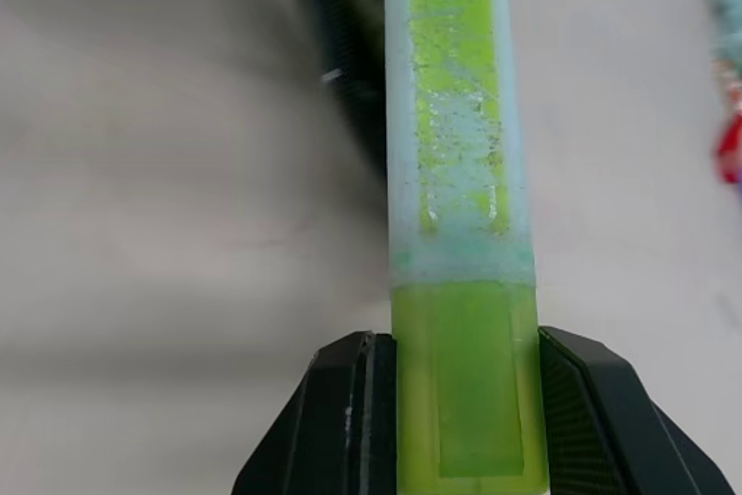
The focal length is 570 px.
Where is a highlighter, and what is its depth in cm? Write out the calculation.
Position in the image: (453, 203)
Edges: (389, 221), (529, 216)
Span in the image = √((529 − 389)² + (221 − 216)²) = 140 px
Real span ≈ 2.4 cm
Depth = focal length × real span / span in the image = 570 × 2.4 / 140 = 9.8 cm
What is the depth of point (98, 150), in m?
0.204
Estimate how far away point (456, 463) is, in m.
0.085
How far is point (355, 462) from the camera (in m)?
0.064
